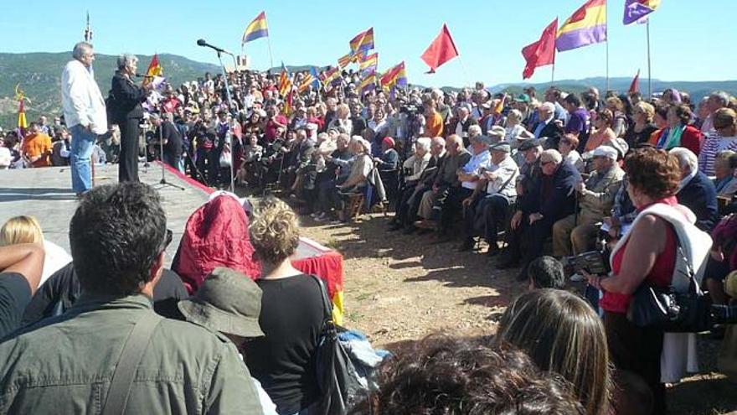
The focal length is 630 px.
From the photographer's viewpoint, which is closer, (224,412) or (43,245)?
(224,412)

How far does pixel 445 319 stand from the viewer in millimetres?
5926

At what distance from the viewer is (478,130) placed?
9.22m

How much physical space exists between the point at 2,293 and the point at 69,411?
1388mm

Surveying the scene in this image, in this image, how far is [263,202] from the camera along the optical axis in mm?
3092

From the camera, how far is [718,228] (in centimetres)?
482

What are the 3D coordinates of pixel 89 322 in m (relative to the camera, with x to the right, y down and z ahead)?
(-0.65, 0.27, 1.48)

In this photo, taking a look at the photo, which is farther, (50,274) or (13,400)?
(50,274)

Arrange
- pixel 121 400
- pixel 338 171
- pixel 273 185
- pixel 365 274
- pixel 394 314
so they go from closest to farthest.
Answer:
pixel 121 400
pixel 394 314
pixel 365 274
pixel 338 171
pixel 273 185

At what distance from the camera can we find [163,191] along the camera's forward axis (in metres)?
8.33

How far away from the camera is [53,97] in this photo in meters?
72.5

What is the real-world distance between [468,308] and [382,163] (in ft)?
18.1

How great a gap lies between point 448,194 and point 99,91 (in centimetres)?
467

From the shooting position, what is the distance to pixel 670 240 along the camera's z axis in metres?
3.05

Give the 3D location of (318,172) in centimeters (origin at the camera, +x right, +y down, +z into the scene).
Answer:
(-93, -66, 1177)

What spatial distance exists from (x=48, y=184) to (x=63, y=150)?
6.52 m

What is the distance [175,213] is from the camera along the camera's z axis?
22.1 feet

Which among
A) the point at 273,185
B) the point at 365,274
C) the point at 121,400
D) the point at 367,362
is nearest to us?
the point at 121,400

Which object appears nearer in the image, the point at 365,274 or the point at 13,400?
the point at 13,400

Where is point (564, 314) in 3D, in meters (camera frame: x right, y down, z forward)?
(0.59, 0.32, 1.90)

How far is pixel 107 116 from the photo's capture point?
743 cm

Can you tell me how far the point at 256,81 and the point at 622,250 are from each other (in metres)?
28.5

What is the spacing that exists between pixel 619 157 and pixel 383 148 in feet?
17.9
